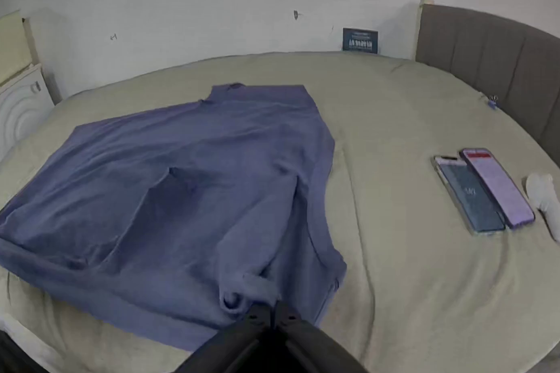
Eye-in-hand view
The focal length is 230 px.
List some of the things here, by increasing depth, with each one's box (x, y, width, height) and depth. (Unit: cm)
1. dark gray smartphone: [432, 156, 73, 78], 28.4 cm
2. dark blue card: [342, 28, 36, 26], 87.9 cm

